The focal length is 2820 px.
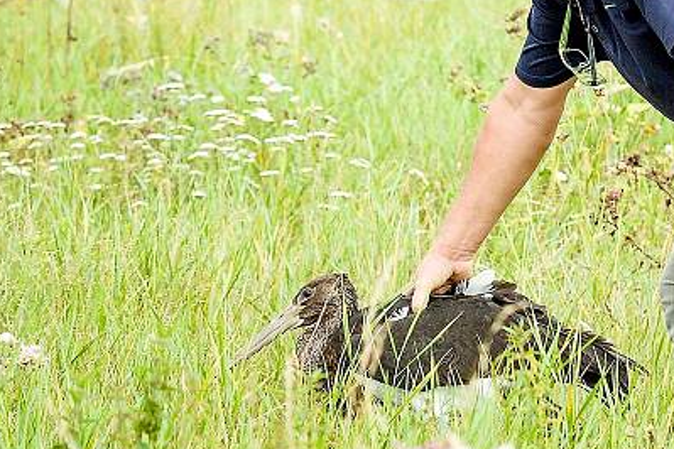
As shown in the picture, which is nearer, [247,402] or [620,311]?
[247,402]

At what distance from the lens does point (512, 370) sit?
6.35 m

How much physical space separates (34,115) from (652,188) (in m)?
2.79

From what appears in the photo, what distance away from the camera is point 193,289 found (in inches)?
319

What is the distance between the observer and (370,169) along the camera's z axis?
32.8 ft

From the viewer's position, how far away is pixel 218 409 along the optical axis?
21.0 ft

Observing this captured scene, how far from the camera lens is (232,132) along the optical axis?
35.0ft

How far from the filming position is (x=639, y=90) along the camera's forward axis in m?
6.83

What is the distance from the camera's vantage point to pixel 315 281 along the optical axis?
7134 millimetres

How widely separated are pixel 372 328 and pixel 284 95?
15.9 ft

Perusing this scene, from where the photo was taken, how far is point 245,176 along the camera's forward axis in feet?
32.7

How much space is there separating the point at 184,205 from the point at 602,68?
2294 mm

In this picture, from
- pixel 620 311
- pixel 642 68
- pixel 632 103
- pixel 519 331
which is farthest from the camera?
pixel 632 103

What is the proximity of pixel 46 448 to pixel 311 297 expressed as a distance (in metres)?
1.02

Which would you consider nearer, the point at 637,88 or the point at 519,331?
the point at 519,331

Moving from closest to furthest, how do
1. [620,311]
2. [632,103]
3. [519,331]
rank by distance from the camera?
[519,331]
[620,311]
[632,103]

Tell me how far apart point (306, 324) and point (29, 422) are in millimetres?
873

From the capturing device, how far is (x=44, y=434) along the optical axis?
250 inches

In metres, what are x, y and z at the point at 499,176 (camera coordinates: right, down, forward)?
(0.43, -0.13, 7.42)

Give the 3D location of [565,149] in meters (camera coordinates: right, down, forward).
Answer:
(0.82, -0.27, 10.09)

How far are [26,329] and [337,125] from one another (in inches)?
141

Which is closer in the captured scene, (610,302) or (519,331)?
(519,331)

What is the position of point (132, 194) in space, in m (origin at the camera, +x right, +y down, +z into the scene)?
(-0.71, -0.10, 9.89)
